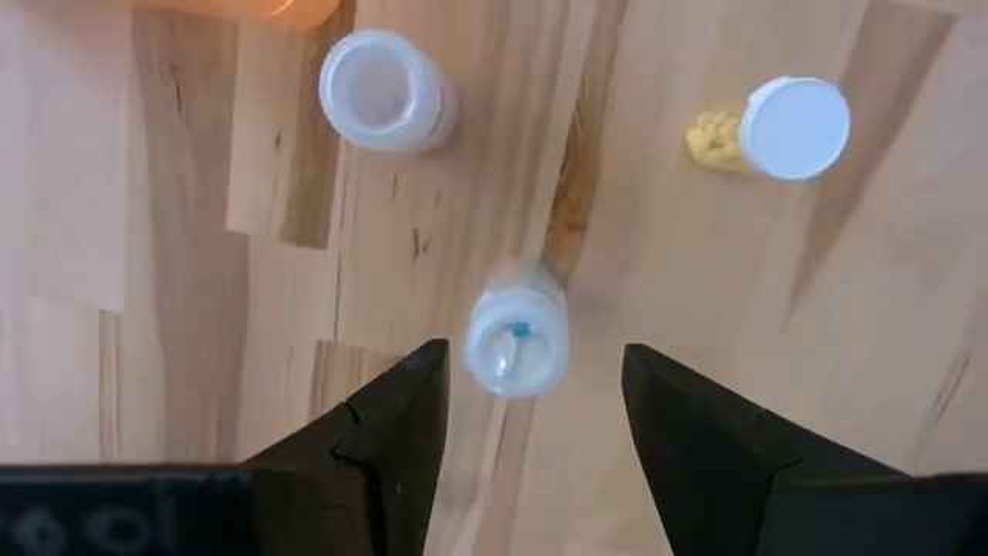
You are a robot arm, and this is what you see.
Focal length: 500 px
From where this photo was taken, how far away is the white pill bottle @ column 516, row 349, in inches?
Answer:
6.1
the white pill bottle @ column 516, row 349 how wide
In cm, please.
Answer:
3.1
